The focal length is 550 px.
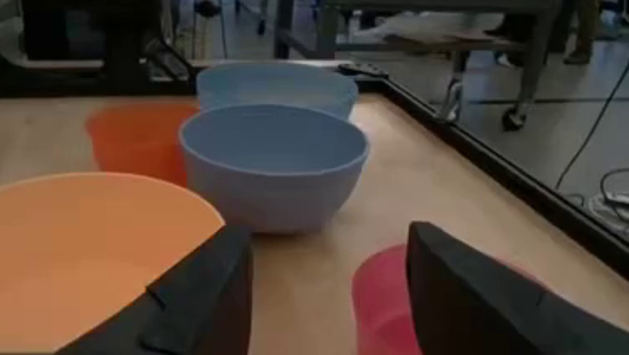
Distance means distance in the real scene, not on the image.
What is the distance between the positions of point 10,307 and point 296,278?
184mm

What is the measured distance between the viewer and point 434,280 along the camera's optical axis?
3.55 inches

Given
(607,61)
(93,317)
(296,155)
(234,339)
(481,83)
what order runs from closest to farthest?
(234,339)
(93,317)
(296,155)
(481,83)
(607,61)

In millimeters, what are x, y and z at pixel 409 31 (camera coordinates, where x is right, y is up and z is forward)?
(527, 823, 3081)

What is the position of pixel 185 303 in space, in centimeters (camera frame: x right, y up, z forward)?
(-1.7, -1.6, 7.0)

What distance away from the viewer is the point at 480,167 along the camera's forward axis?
59.3 centimetres

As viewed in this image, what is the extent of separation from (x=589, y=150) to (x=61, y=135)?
2.782 metres

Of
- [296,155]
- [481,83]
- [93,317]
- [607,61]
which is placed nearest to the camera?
[93,317]

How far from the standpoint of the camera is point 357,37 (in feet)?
9.679

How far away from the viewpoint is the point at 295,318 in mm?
345

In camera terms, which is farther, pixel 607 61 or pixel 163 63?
pixel 607 61

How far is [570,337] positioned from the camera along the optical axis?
2.60 inches

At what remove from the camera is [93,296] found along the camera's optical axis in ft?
1.112

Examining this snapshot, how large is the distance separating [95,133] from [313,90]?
0.797 ft

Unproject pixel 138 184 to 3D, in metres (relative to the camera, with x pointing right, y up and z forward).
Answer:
(-0.116, -0.004, 0.352)

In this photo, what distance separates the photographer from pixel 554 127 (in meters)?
3.097

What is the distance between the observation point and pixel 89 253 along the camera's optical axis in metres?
0.365

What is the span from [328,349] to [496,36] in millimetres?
3013

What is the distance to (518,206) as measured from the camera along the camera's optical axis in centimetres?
52.2

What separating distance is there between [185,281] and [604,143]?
10.640 feet

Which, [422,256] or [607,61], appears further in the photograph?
[607,61]

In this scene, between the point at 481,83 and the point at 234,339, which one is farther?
the point at 481,83

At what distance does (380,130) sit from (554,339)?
1.990ft
